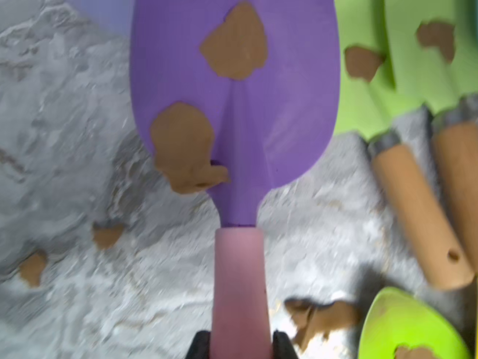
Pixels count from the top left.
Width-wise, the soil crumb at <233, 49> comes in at 1 inch.
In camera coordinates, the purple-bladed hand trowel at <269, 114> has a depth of 4 inches.
